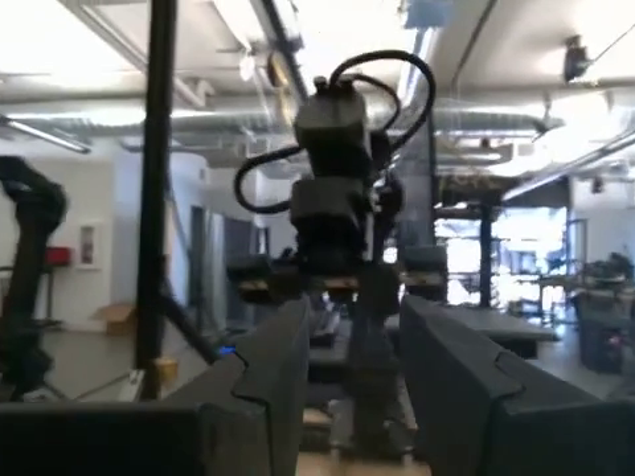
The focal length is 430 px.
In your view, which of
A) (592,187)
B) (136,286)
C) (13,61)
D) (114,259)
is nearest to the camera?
(136,286)

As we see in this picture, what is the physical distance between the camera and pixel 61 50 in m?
3.654

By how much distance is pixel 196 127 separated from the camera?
4.631 metres

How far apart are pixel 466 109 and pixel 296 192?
14.529 ft

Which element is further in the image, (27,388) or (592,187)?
(592,187)

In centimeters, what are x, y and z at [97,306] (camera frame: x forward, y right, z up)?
(527.8, -273.2, -84.4)

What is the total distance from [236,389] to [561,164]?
17.809 ft

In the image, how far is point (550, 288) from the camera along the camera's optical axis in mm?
4776

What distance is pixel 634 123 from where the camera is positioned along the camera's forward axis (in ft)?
13.430

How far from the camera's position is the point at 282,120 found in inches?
172.85

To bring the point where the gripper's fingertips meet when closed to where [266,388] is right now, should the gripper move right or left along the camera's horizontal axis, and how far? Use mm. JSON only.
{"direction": "left", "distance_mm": 18}

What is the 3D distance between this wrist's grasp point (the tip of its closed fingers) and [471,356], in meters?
0.040

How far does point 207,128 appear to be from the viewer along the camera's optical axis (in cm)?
464.3

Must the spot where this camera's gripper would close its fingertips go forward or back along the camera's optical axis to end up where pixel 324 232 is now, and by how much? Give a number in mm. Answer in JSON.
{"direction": "forward", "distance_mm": 237}

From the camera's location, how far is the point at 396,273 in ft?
1.086

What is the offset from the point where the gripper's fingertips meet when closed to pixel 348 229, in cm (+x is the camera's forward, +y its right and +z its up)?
(22.9, 1.4, 2.6)

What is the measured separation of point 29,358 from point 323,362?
0.567 meters

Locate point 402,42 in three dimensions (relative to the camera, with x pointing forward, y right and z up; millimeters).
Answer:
(3245, 648, 1480)

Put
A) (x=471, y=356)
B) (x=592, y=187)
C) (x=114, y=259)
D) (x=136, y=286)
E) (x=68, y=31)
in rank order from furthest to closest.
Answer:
(x=114, y=259), (x=592, y=187), (x=68, y=31), (x=136, y=286), (x=471, y=356)

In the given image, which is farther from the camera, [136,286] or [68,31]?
[68,31]

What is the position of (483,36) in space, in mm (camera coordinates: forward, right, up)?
(3530, 1374, 1669)

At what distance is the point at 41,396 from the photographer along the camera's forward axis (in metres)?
0.742

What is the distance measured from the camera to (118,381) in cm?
342.3

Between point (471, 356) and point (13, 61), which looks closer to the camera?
point (471, 356)

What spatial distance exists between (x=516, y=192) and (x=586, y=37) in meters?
1.835

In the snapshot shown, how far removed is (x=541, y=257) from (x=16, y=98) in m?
5.951

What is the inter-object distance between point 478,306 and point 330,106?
1.181m
